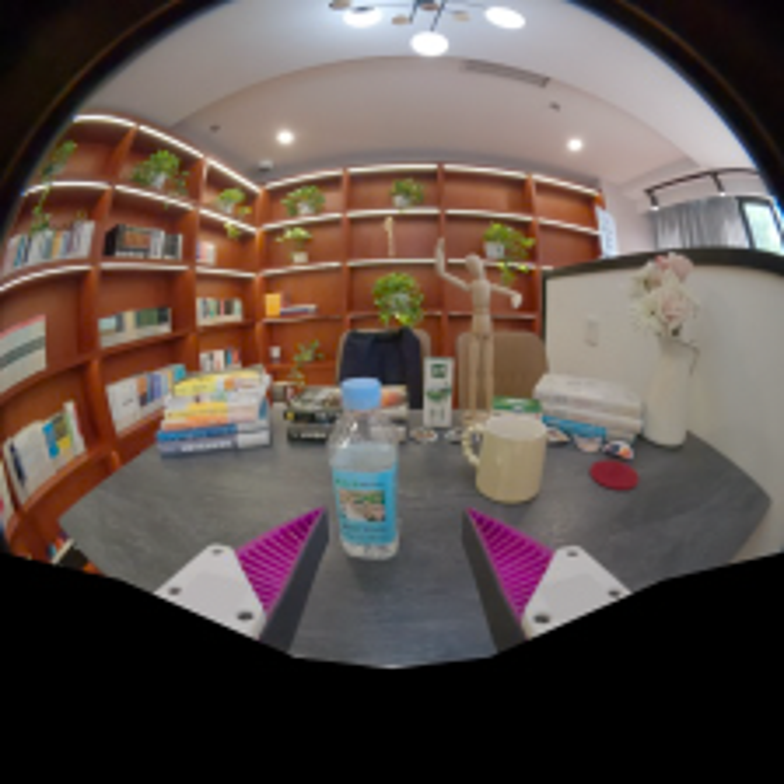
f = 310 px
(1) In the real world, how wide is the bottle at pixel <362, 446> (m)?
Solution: I'd put it at 0.042 meters.
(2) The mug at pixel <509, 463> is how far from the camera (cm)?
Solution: The camera is 28.2 centimeters from the mug at pixel <509, 463>.
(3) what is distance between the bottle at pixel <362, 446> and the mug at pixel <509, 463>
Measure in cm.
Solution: ~16.5 centimeters
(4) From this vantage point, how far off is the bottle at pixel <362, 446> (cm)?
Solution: Somewhere near 19.3 centimeters.
